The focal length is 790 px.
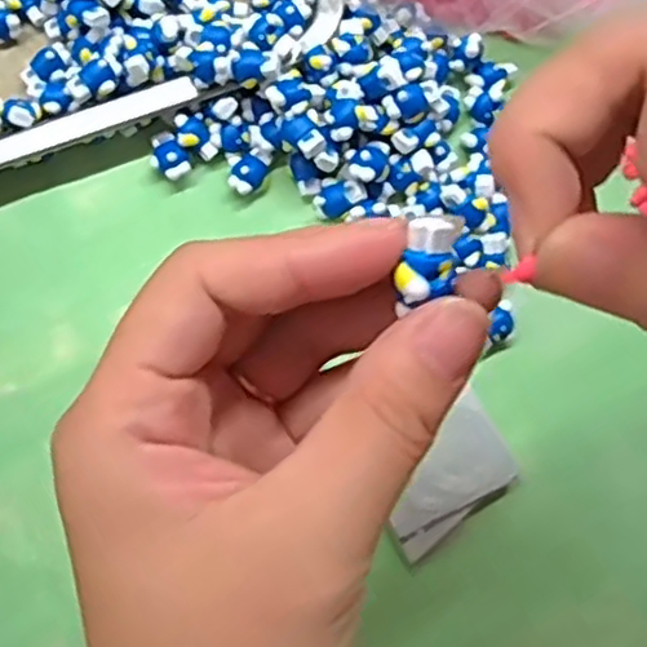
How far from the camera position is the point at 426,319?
0.161 metres

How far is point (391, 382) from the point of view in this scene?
0.158 m

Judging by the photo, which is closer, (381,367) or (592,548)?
(381,367)

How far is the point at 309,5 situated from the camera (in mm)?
312

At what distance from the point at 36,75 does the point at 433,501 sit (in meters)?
0.225

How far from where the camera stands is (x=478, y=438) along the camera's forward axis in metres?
0.305

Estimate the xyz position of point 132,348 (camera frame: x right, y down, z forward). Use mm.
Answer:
(-38, 4, 157)

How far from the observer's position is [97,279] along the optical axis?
308 mm

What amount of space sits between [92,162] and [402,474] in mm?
212

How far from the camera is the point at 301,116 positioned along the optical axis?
30.0cm

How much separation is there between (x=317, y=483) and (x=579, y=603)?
0.186m

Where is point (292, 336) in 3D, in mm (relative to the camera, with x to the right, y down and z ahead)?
(-8, 2, 184)

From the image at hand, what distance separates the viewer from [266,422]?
0.187 metres

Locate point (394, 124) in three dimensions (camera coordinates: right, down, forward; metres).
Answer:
(0.028, -0.079, 0.309)

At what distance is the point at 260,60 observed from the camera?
29.6 cm

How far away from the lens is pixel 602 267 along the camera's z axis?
0.149 meters

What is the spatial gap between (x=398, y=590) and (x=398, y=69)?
189 mm

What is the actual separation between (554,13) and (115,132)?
0.621 feet

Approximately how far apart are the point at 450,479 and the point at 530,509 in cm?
3.2

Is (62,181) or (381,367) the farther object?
(62,181)
